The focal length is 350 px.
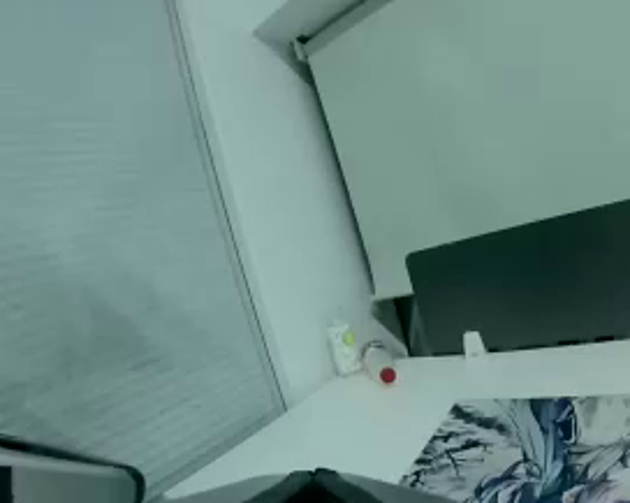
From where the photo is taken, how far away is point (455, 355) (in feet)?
2.418

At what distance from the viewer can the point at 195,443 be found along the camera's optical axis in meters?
0.578

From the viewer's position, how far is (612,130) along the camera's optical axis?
61.2 cm

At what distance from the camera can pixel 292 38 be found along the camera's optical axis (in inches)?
41.01

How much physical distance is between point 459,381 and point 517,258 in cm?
25.9

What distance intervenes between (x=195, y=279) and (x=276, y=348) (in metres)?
0.240

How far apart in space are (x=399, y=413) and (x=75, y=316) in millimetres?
565

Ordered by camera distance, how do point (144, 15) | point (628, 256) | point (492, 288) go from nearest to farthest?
point (628, 256)
point (492, 288)
point (144, 15)

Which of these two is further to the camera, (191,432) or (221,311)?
(221,311)

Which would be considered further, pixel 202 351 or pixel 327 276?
pixel 327 276

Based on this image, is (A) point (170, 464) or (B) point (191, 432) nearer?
(A) point (170, 464)

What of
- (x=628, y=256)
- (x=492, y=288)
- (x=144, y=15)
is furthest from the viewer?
(x=144, y=15)

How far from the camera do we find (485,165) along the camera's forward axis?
0.796 m

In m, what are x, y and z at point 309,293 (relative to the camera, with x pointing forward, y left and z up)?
(0.875, 0.015, -0.105)

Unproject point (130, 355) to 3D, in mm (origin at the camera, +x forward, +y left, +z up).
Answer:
(543, 317, -173)

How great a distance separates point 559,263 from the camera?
1.862 feet

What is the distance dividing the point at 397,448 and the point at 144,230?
1.882ft

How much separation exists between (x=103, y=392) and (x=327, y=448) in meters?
0.378

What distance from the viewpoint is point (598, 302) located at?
529 millimetres

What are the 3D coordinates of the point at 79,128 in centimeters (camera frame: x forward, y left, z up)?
(56.9, 42.9, 23.5)

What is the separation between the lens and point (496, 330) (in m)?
0.658

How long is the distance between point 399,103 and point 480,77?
218mm

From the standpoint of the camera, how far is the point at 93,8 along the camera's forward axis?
2.066 feet
